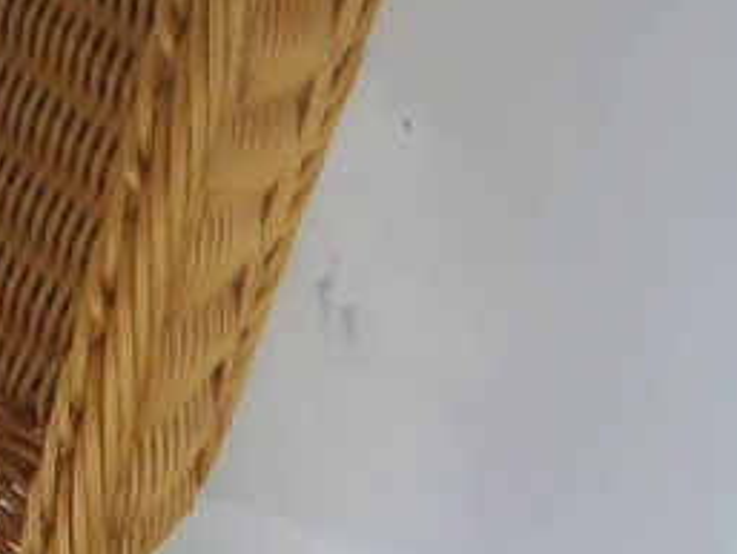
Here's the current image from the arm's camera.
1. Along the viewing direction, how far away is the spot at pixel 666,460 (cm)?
28.3 centimetres
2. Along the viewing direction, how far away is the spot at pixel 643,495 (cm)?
28.6 centimetres
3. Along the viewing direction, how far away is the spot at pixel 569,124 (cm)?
28.8 centimetres
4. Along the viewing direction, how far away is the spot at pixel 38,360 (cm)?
36.8 centimetres
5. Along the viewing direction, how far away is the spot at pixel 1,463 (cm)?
36.5 centimetres
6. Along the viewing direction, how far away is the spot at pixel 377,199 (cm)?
31.3 centimetres
